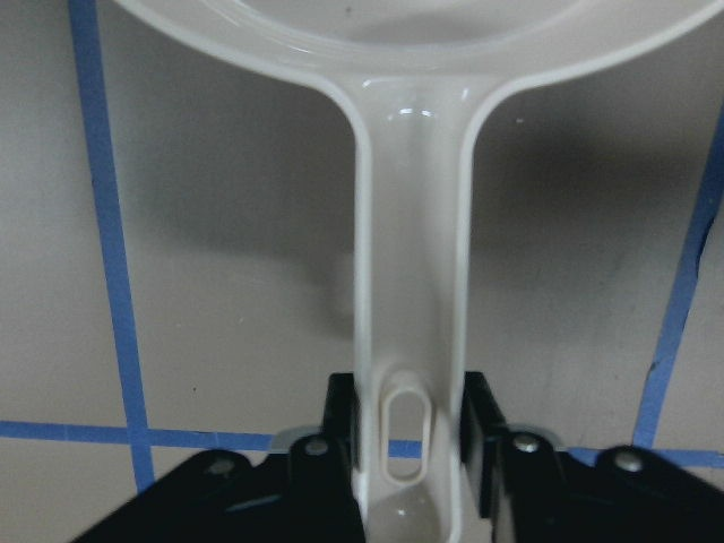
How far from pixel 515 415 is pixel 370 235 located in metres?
0.132

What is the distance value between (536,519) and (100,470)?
0.806ft

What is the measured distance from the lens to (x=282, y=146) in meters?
0.203

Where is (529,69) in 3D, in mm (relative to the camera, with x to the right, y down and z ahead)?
(53, -66, 175)

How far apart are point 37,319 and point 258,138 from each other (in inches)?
5.04

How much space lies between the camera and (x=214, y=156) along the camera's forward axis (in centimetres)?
20.4

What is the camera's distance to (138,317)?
22.9 centimetres

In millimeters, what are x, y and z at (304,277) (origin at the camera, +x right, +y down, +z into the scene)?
(-28, 3, 221)

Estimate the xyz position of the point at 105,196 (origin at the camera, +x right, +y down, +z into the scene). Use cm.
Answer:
(-10.6, -2.9, 21.0)

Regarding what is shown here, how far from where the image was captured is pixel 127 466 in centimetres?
25.7

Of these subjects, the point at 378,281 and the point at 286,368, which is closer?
the point at 378,281

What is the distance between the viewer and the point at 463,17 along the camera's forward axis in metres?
0.178

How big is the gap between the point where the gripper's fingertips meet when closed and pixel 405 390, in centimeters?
0.9

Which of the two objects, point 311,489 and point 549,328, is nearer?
point 311,489

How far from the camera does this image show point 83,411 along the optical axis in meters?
0.246

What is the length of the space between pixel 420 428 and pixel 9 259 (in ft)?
0.612

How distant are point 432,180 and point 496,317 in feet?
0.288

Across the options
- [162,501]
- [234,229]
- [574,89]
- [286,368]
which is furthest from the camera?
[286,368]

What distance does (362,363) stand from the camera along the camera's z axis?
155 mm

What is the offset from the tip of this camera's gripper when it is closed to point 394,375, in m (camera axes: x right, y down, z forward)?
(-0.004, -0.005, 0.010)

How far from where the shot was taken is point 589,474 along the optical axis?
0.105 meters

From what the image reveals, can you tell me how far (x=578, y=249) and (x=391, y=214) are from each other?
0.311ft

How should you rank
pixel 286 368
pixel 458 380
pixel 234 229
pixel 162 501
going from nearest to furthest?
pixel 162 501 < pixel 458 380 < pixel 234 229 < pixel 286 368

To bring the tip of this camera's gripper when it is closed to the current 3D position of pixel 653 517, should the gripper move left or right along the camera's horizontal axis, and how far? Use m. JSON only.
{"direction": "right", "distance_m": 0.039}

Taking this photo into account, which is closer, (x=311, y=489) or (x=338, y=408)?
(x=311, y=489)

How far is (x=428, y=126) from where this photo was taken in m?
0.159

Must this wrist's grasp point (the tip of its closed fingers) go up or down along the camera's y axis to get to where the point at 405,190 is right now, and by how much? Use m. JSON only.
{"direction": "up", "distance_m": 0.063}
